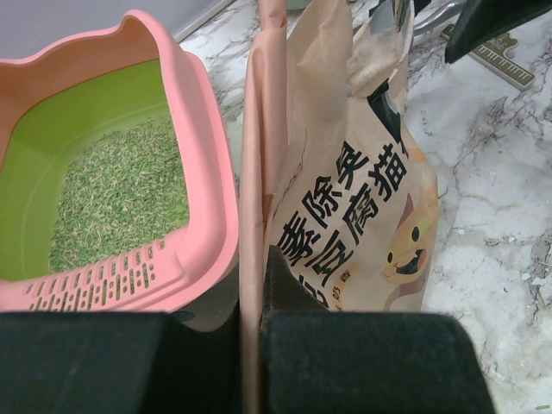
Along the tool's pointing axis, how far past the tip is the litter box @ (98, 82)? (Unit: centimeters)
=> 35.3 cm.
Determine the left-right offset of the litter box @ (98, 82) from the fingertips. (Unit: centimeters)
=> 23.9 cm left.
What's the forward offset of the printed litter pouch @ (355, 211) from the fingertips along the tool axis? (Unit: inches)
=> 1.2 in.
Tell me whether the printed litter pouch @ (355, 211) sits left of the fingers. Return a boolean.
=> False
